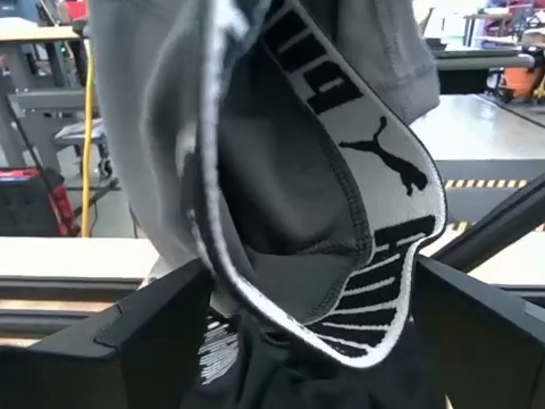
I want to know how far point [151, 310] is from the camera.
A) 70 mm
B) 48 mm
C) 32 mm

A) 70 mm

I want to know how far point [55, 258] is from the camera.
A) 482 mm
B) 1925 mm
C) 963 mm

A) 482 mm

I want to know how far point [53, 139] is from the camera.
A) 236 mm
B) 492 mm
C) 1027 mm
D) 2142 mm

D) 2142 mm

